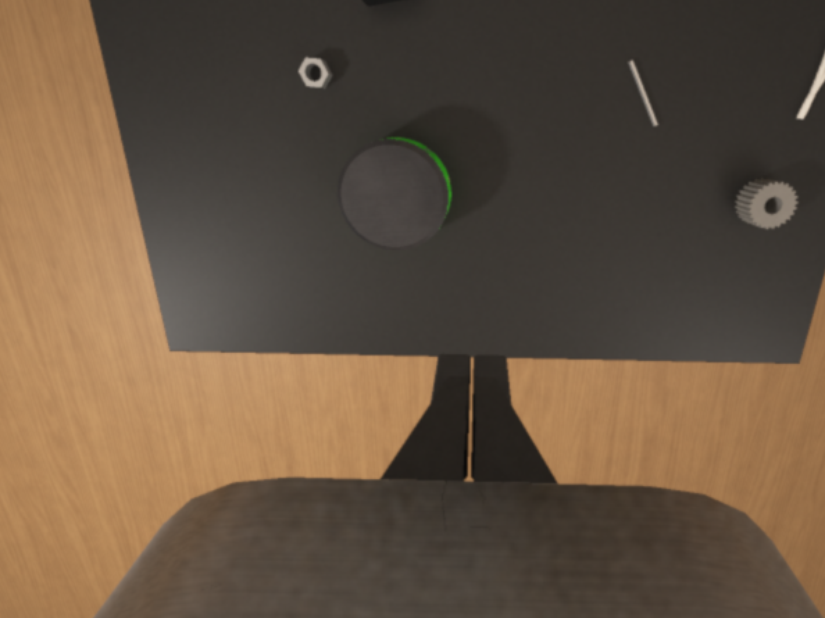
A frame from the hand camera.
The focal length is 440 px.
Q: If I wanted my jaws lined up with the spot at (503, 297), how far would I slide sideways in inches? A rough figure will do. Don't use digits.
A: right: one inch
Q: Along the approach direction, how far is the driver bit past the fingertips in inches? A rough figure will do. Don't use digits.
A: ten inches
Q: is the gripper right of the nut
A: yep
